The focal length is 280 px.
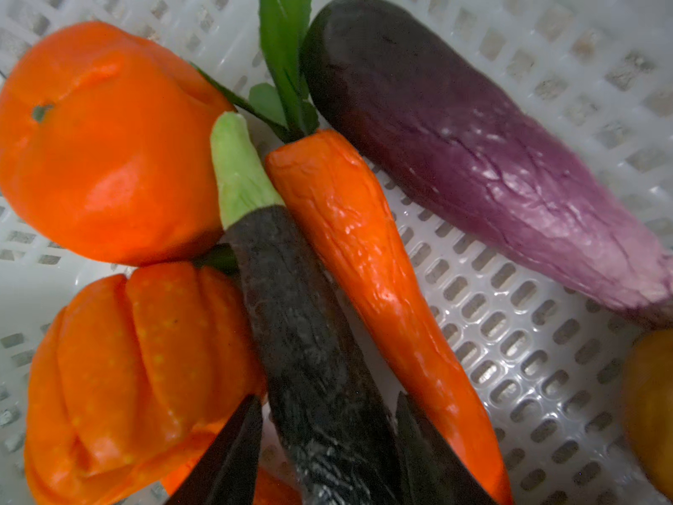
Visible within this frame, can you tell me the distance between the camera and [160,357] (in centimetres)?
7.4

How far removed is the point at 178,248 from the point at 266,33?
71 millimetres

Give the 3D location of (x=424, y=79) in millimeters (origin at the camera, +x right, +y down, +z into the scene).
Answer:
(25, -47, 83)

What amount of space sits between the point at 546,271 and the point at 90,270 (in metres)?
0.210

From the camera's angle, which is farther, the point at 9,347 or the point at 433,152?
the point at 9,347

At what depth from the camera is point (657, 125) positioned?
0.073 m

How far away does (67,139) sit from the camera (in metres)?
0.073

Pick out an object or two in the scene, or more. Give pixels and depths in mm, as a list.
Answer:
- black eggplant [295, 314]: 80 mm
- carrot [370, 262]: 90 mm

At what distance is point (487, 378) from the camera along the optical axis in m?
0.115

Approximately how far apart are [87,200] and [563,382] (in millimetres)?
168

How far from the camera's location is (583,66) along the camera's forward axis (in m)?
0.075

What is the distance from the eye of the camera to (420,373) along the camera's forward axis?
91 millimetres

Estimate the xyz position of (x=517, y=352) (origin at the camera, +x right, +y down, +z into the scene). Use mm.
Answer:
(70, 36, 113)

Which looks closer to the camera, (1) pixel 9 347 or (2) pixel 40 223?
(2) pixel 40 223

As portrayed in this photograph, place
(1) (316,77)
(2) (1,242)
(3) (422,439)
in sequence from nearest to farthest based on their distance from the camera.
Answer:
(3) (422,439), (1) (316,77), (2) (1,242)

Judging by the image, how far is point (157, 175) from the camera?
0.078 meters

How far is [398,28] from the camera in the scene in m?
0.085
